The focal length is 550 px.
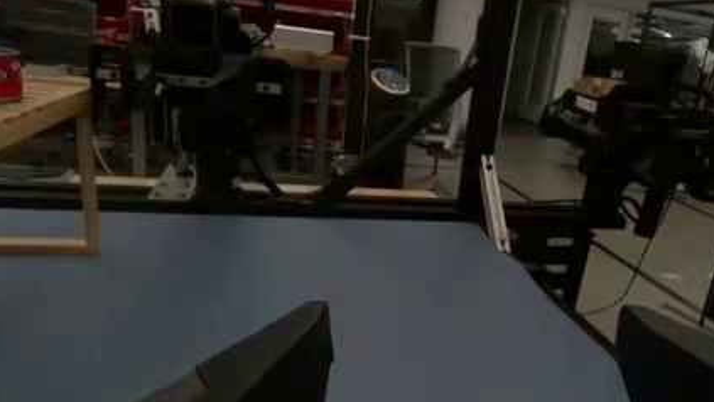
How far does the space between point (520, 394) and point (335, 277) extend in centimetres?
25.3

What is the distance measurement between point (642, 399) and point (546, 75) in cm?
472.2

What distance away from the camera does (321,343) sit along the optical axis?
9.7 cm

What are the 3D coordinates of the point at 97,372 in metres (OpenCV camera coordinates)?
(-0.186, 0.125, 0.414)

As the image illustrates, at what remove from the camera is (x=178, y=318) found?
0.49 m

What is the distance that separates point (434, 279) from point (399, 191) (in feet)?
1.09

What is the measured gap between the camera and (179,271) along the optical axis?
0.59 meters

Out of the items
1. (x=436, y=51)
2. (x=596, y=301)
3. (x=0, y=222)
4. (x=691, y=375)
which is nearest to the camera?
(x=691, y=375)

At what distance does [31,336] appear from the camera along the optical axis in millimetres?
458

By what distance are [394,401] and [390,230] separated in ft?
1.27

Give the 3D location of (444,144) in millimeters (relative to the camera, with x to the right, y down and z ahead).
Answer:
(605, -381, 3704)

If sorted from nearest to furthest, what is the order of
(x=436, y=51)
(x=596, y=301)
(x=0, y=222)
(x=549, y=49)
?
(x=0, y=222) → (x=596, y=301) → (x=436, y=51) → (x=549, y=49)

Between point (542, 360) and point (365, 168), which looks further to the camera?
point (365, 168)

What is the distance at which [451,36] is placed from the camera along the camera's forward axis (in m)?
4.85

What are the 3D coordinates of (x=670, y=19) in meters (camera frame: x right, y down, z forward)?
(2.616, -1.520, 4.339)

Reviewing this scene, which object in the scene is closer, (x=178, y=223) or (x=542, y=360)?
(x=542, y=360)

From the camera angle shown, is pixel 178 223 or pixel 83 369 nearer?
pixel 83 369

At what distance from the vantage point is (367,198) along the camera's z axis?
2.786 ft

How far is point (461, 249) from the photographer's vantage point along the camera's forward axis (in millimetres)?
717

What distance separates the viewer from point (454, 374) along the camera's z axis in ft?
1.41

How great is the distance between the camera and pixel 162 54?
1.833 ft

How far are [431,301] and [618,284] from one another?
8.820 ft

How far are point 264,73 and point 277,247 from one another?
208mm
